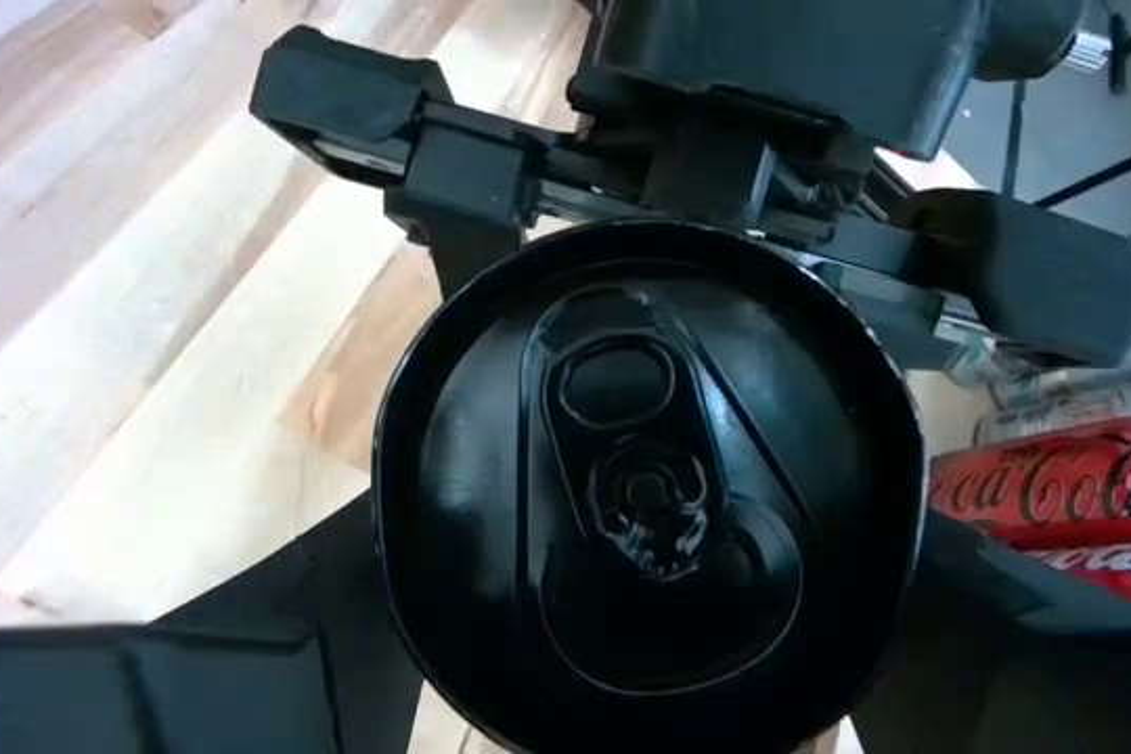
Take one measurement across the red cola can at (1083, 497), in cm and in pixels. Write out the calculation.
Physical size ≈ 5.6 cm
Endpoints: (1082, 545), (1086, 425)
Size in the image = sqrt((1086 - 1082)^2 + (545 - 425)^2) = 120 px
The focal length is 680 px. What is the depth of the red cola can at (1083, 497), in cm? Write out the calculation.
Distance from the camera = focal length * physical size / size in the image = 680 * 5.6 / 120 = 31.7 cm
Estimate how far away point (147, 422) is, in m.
0.25
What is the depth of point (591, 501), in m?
0.07
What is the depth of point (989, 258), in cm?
13.3
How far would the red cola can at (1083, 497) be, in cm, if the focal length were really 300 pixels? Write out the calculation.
Distance from the camera = focal length * physical size / size in the image = 300 * 5.6 / 120 = 14.0 cm
